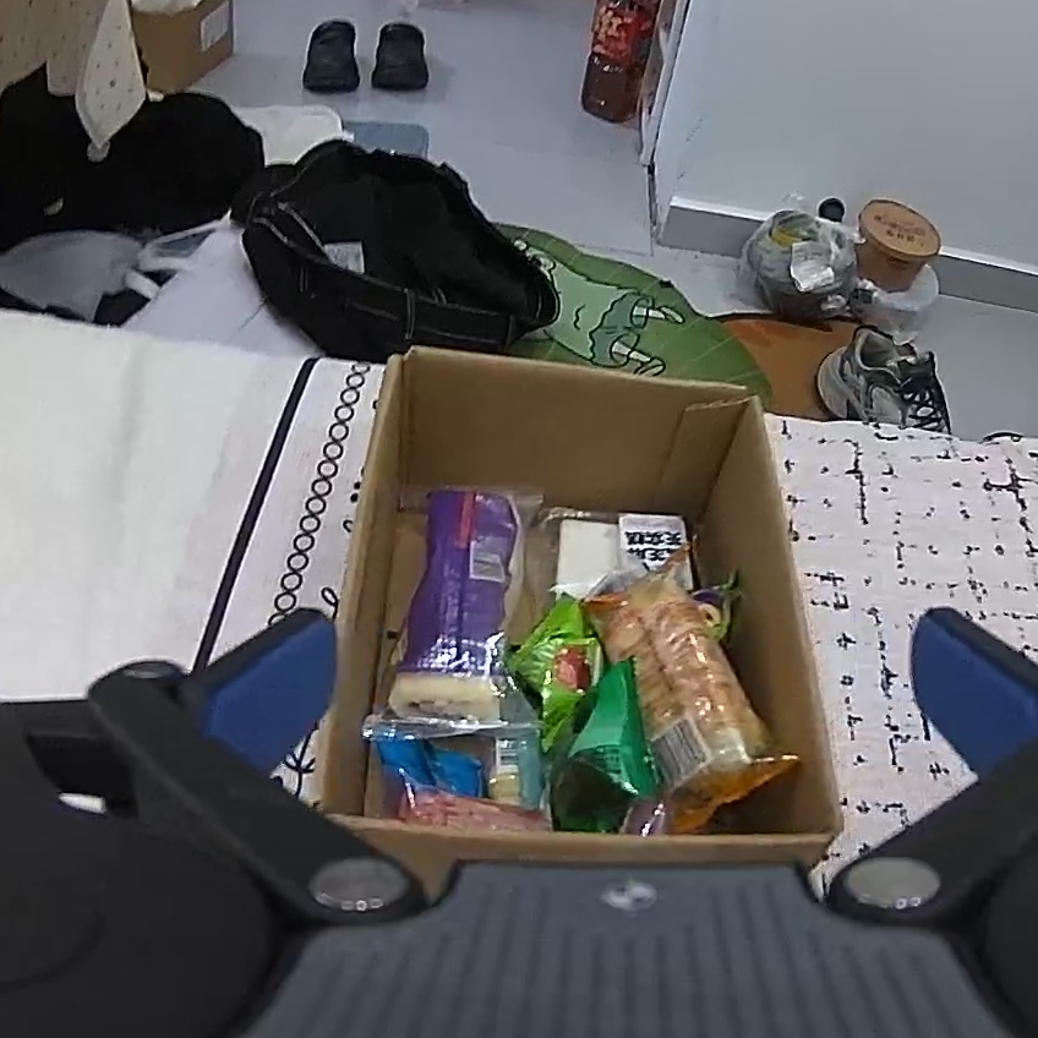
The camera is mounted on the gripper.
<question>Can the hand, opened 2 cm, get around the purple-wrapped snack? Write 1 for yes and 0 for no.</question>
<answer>0</answer>
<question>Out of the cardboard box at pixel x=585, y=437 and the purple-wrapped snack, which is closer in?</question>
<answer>the purple-wrapped snack</answer>
